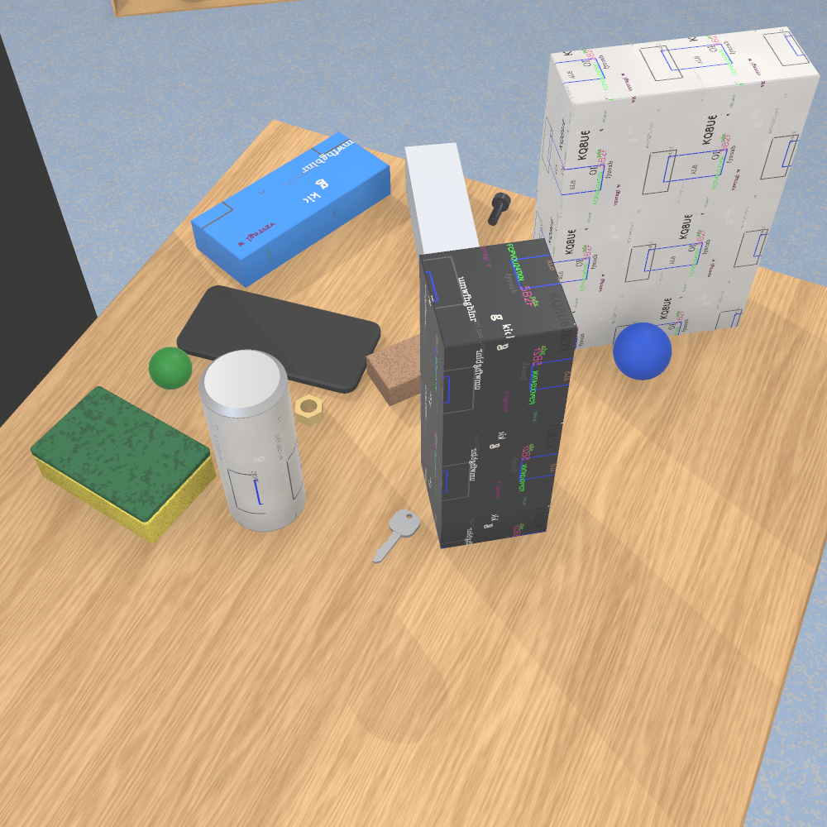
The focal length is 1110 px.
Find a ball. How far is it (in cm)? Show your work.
Location: (642, 351)
Edge pixels: (613, 351), (671, 351)
Apparent size = 671 - 613 = 58 px
Real size ~ 4.2 cm
Depth = focal length * real size / apparent size = 1110 * 4.2 / 58 = 80.4 cm
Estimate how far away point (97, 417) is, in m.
0.77
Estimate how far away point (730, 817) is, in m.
0.63
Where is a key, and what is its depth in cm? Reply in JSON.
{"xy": [399, 531], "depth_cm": 74.9}
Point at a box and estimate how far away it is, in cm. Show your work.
Location: (291, 208)
Edge pixels: (210, 259), (372, 154)
Apparent size = sqrt((372 - 210)**2 + (259 - 154)**2) = 193 px
Real size ~ 16.6 cm
Depth = focal length * real size / apparent size = 1110 * 16.6 / 193 = 95.5 cm
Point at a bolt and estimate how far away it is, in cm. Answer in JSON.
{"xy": [499, 207], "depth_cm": 93.6}
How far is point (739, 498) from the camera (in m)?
0.77
